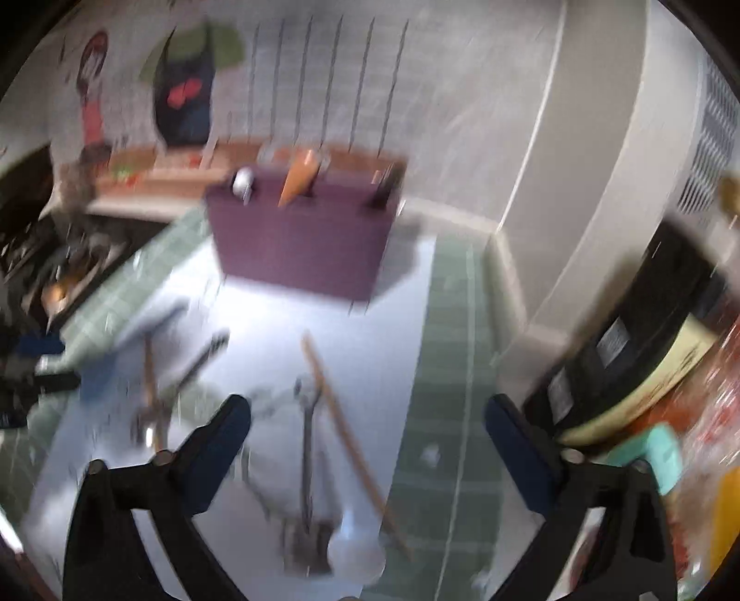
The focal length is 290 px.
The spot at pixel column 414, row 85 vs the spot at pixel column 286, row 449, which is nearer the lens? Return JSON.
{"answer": "spot at pixel column 286, row 449"}
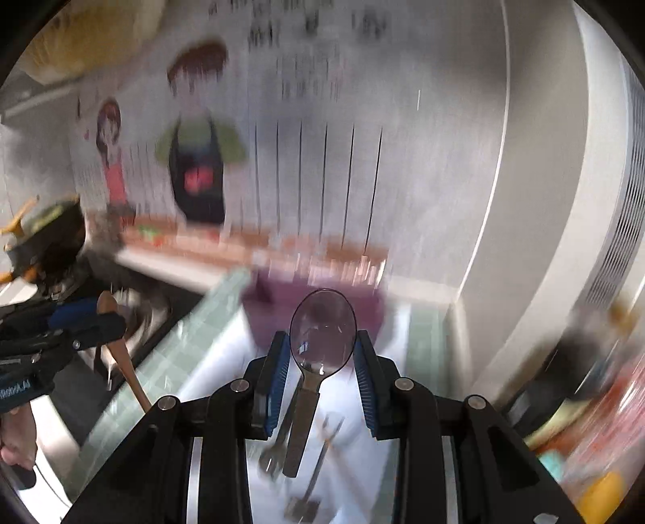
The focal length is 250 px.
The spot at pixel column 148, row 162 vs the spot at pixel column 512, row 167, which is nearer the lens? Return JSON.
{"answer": "spot at pixel column 512, row 167"}
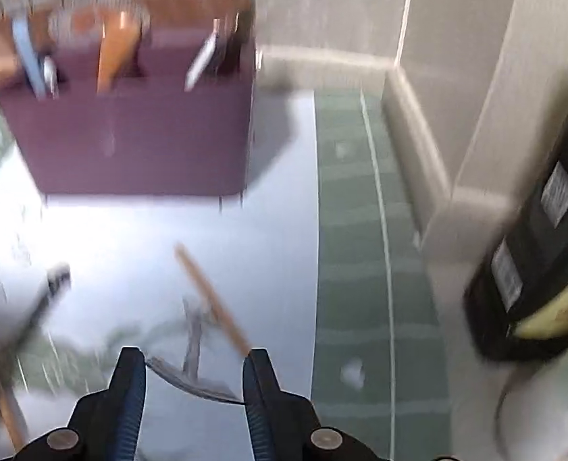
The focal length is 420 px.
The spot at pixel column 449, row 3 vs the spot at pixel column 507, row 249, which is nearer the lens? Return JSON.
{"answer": "spot at pixel column 507, row 249"}
